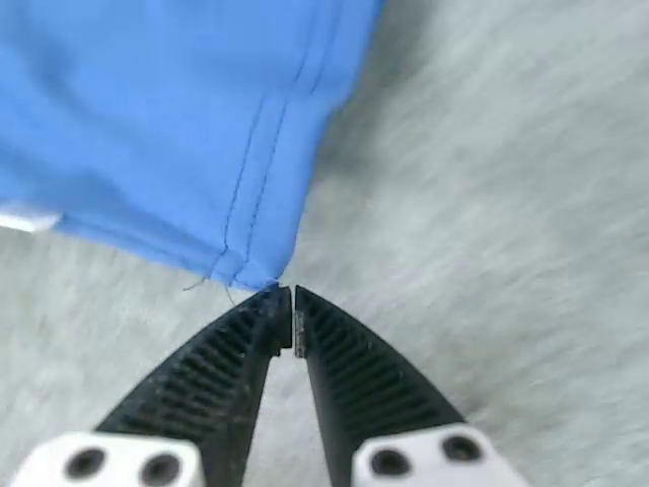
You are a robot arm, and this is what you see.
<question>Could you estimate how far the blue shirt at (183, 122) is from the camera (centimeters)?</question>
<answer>Measured from the camera, the blue shirt at (183, 122) is 16.2 cm away.</answer>
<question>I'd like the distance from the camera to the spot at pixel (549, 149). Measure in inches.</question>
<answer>Looking through the camera, the spot at pixel (549, 149) is about 6.9 in away.</answer>
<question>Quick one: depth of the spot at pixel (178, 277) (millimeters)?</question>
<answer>The spot at pixel (178, 277) lies at roughly 199 mm from the camera.</answer>
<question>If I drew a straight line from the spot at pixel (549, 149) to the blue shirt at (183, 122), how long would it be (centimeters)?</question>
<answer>The vector from the spot at pixel (549, 149) to the blue shirt at (183, 122) has a length of 13.6 cm.</answer>
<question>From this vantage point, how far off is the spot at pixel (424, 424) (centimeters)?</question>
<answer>The estimated depth of the spot at pixel (424, 424) from the camera is 8.4 cm.</answer>
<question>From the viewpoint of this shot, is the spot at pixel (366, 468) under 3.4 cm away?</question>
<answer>No.</answer>
